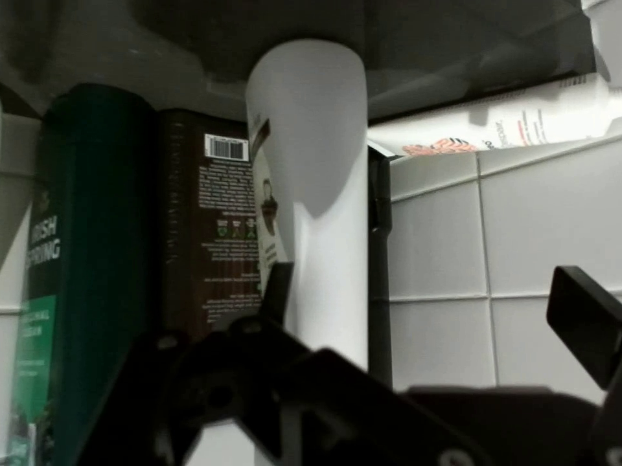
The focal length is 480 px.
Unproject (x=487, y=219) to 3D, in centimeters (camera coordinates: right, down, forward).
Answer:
(10.4, -0.8, 27.5)

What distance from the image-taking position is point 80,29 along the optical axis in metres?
0.184

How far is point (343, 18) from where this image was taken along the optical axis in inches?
6.94

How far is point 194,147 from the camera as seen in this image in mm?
257

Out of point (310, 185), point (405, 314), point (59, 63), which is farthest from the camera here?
point (405, 314)

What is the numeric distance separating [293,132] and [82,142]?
10.7cm

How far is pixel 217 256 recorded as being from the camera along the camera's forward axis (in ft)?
0.832

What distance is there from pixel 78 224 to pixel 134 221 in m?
0.024

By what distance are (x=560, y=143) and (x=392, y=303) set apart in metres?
0.146

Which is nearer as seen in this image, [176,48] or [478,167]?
[176,48]

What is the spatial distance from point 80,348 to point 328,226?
0.117 meters

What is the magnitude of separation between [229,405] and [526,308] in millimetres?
194

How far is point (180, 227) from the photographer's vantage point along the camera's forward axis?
9.73 inches

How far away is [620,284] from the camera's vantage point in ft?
0.714

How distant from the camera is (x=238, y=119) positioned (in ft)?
0.885

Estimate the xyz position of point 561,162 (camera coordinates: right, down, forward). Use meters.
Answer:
(0.132, -0.037, 0.243)

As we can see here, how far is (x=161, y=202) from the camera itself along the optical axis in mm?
246

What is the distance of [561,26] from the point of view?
0.182 meters

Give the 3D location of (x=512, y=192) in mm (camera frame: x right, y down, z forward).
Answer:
(114, -23, 264)

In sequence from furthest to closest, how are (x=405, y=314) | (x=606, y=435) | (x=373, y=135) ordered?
1. (x=405, y=314)
2. (x=373, y=135)
3. (x=606, y=435)

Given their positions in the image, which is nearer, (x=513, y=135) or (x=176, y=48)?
(x=176, y=48)

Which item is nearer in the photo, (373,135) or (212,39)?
(212,39)

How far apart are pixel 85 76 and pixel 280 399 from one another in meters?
0.187
